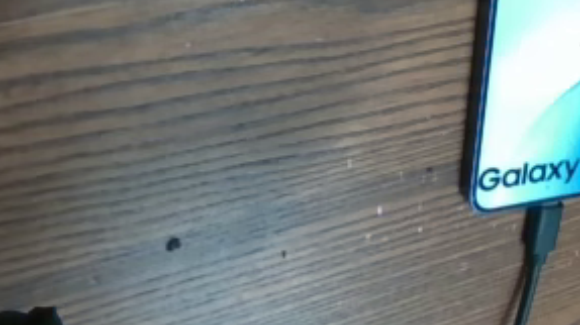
> Need depth of the point at (249, 73) from the camera. I need it in cm. A rough figure will do.
19 centimetres
> How much is the distance from the point at (281, 317) to the point at (306, 29) in cm? A rough figure will do.
10 centimetres
> What is the Euclidean distance between the point at (453, 85) and the point at (447, 225) in cm? A rough figure will do.
5 centimetres
> Who's farther from the camera here, the point at (174, 61) or the point at (281, 317)?
The point at (281, 317)
> I need to know: is the point at (453, 85) over 40 centimetres from the camera? Yes or no?
No
